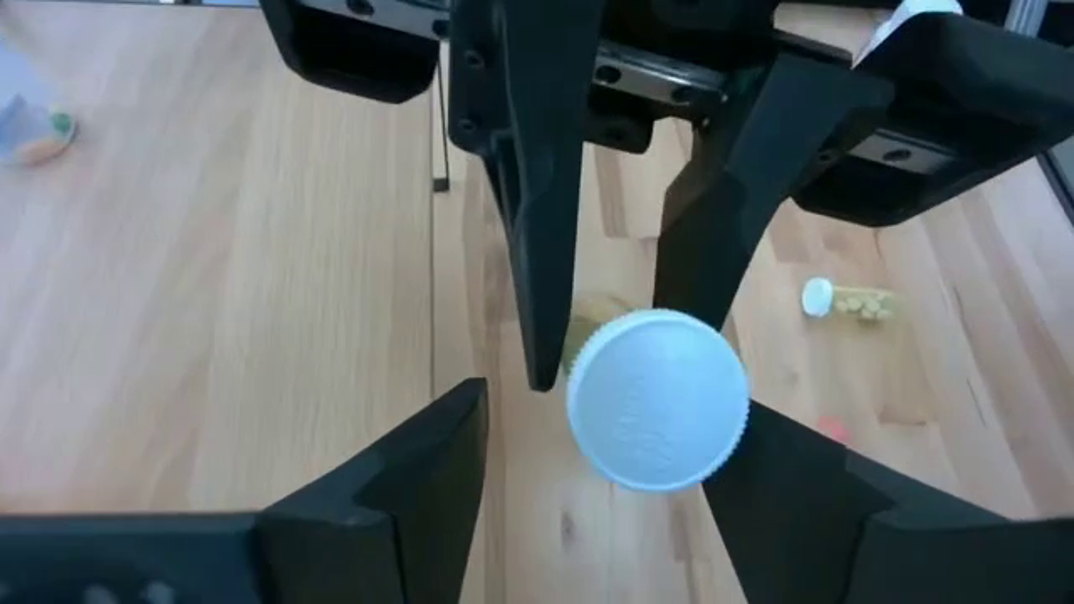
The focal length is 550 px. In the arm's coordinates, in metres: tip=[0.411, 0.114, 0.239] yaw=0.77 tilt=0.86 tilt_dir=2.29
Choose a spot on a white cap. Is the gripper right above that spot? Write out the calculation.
White cap: pixel (658, 386)
Spot straight below the gripper: (539, 535)
Error right in the picture ≈ 0.004 m
Error up in the picture ≈ -0.010 m (as if seen from straight overhead; perspective puts the point's pixel above the landing spot)
Picture right, in the arm's axes = (cos(yaw), sin(yaw)) = (cos(0.77), sin(0.77)) = (0.718, 0.696)
Picture up, in the arm's axes = (-sin(yaw), cos(yaw)) = (-0.696, 0.718)
Move = error right × picture right + error up × picture up = 0.004 × (0.718, 0.696) + (-0.010) × (-0.696, 0.718) = (0.010, -0.004) m
Target = tip + move = (0.411, 0.114) + (0.010, -0.004) = (0.421, 0.110) m
Length of the move = √(0.010² + (-0.004)²) = 0.011 m
Lined up (within 0.02 m)? 0.011 < 0.02, so yes
